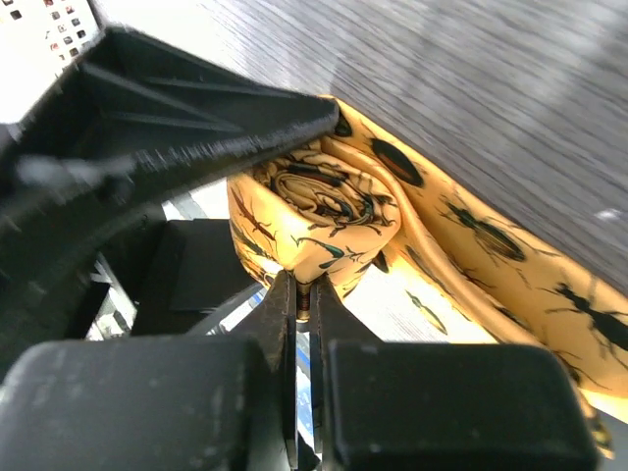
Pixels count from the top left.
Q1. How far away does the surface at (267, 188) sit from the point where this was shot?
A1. About 12.7 centimetres

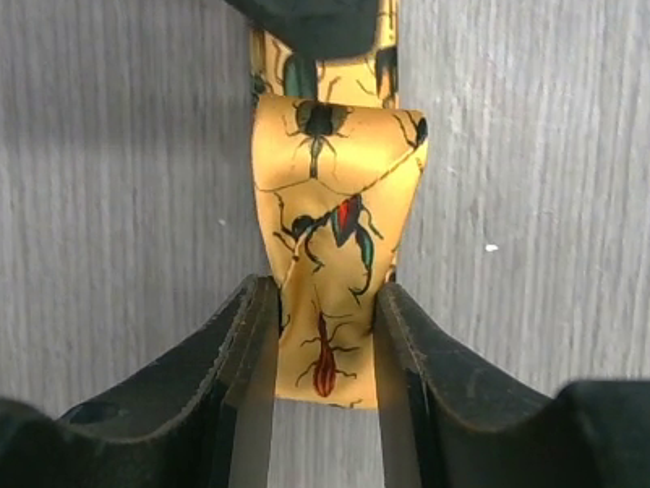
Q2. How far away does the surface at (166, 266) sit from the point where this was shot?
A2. About 18.8 centimetres

